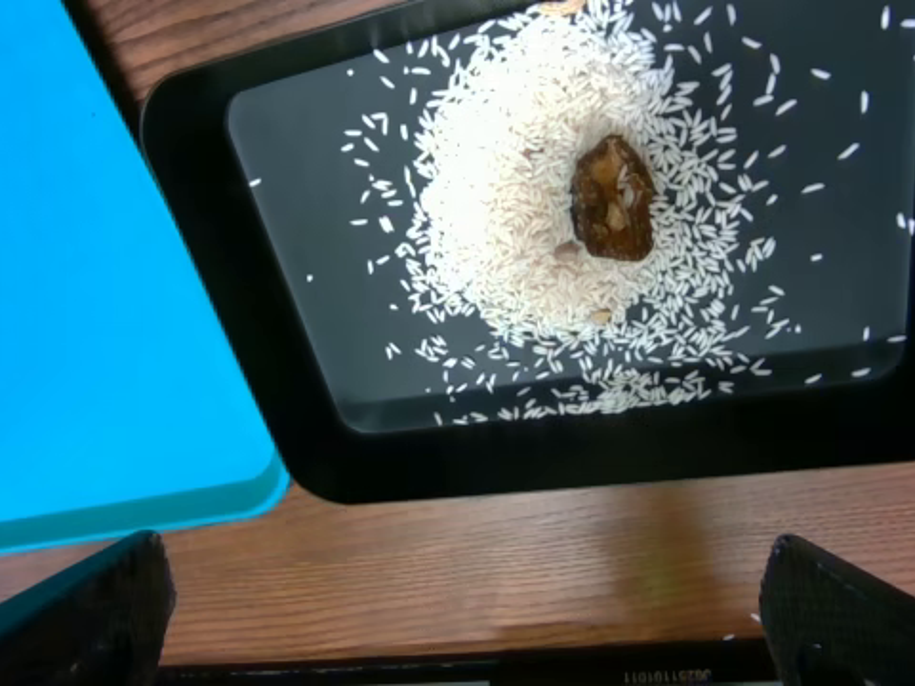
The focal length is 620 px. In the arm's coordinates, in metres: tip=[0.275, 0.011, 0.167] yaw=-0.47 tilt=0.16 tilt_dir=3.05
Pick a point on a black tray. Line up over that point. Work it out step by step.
Black tray: at (894, 418)
Where the gripper would land: (532, 228)
Offset right in the image ~ 0.147 m
Offset up in the image ~ -0.064 m
Image right, in the arm's axes = (cos(yaw), sin(yaw)) = (cos(-0.47), sin(-0.47)) = (0.892, -0.453)
Image up, in the arm's axes = (-sin(yaw), cos(yaw)) = (0.453, 0.892)
Move = offset right * image right + offset up * image up = 0.147 * (0.892, -0.453) + (-0.064) * (0.453, 0.892) = (0.102, -0.124) m
New position = tip + move = (0.275, 0.011) + (0.102, -0.124) = (0.377, -0.113) m
Distance to move = sqrt(0.102**2 + (-0.124)**2) = 0.161 m
Lined up before the move (within 0.02 m)? 0.161 >= 0.02, so no
